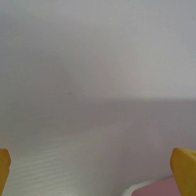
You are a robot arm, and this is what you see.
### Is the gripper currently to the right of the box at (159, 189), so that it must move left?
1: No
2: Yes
1

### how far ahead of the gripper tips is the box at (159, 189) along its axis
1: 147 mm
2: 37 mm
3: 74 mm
2

